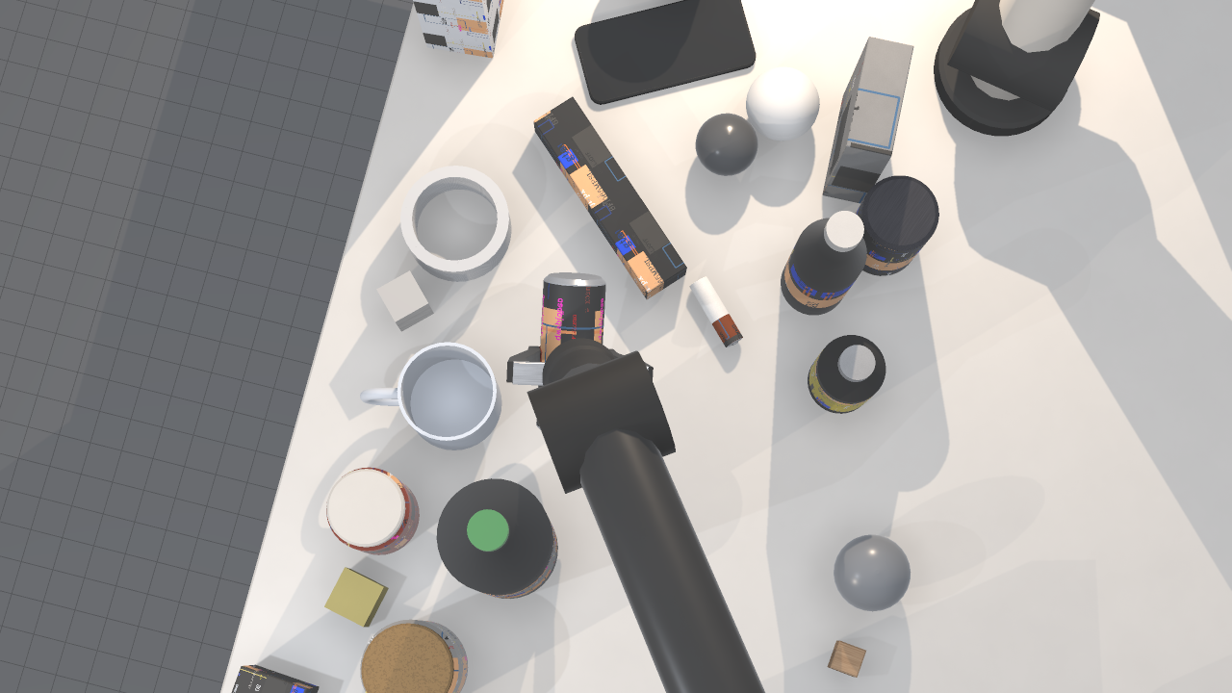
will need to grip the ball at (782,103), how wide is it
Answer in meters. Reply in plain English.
Measured across, the ball at (782,103) comes to 0.07 m.
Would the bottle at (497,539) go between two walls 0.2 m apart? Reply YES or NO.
YES
